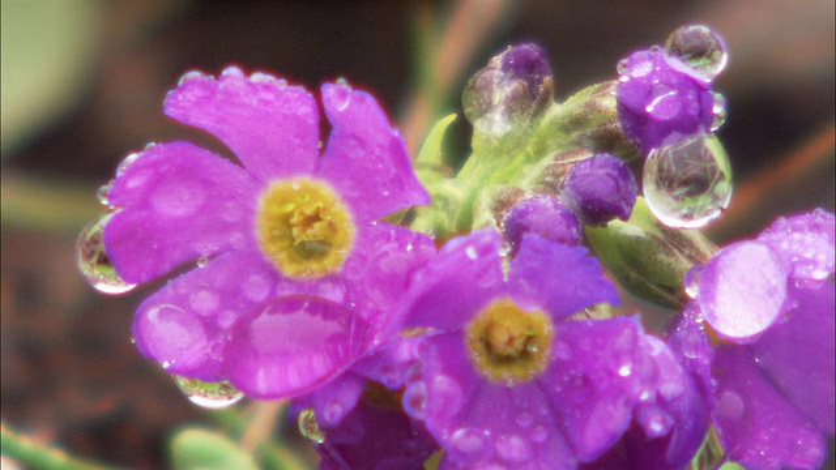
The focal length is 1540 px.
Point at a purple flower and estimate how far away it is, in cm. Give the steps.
Location: (267, 233)
Opposite edges: (212, 379), (327, 84)
Apparent size = √((327 − 212)² + (379 − 84)²) = 317 px
Physical size ≈ 1.1 cm
Depth = focal length × physical size / apparent size = 1540 × 1.1 / 317 = 5.3 cm
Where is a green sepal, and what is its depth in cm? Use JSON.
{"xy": [649, 256], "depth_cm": 5.9}
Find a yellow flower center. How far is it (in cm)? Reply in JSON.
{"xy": [305, 227], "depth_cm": 6.1}
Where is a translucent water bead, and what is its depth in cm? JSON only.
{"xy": [687, 182], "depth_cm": 5.5}
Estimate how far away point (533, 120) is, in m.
0.063
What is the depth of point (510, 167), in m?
0.062
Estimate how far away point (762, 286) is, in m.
0.051
